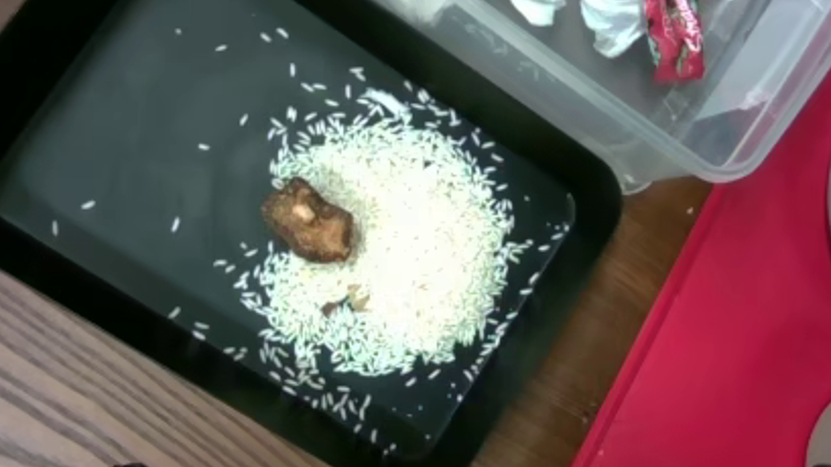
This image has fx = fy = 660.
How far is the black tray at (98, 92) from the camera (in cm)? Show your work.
Physical span ~ 27.6 cm
Edges: (15, 19), (530, 371)
Span in the image = sqrt((530 - 15)**2 + (371 - 19)**2) = 624 px
Distance from the camera = focal length * physical span / span in the image = 660 * 27.6 / 624 = 29.2 cm
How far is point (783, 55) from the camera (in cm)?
28.9
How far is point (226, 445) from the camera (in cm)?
32.3
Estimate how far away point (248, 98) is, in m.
0.32
